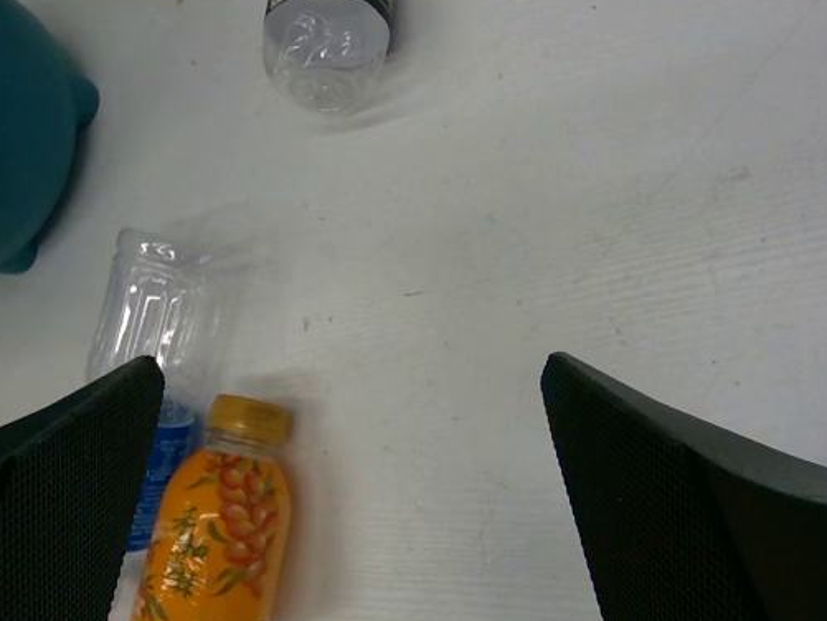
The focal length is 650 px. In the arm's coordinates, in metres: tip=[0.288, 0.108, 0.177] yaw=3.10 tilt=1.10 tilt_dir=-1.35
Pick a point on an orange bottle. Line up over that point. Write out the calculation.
Orange bottle: at (215, 559)
Spot straight below the gripper: (525, 372)
Offset right in the picture ≈ -0.124 m
Offset up in the picture ≈ -0.081 m
Picture right, in the arm's axes = (cos(yaw), sin(yaw)) = (cos(3.10), sin(3.10)) = (-0.999, 0.042)
Picture up, in the arm's axes = (-sin(yaw), cos(yaw)) = (-0.042, -0.999)
Move = offset right * picture right + offset up * picture up = -0.124 * (-0.999, 0.042) + (-0.081) * (-0.042, -0.999) = (0.127, 0.076) m
Target = tip + move = (0.288, 0.108) + (0.127, 0.076) = (0.415, 0.184) m
Distance to move = sqrt(0.127^2 + 0.076^2) = 0.148 m
Lined up to begin with (within 0.02 m)? 0.148 >= 0.02, so no
